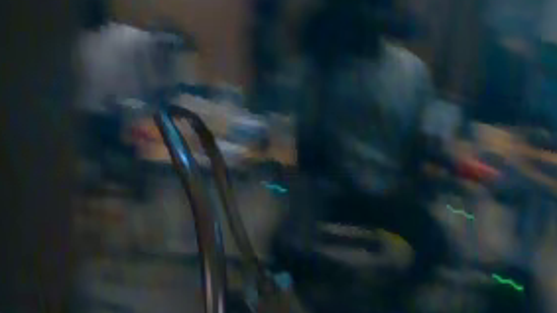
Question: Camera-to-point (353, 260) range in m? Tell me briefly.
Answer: 2.36 m or so.

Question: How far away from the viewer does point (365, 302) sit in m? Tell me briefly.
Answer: 2.38 m from the camera.

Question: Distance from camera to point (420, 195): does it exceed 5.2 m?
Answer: No

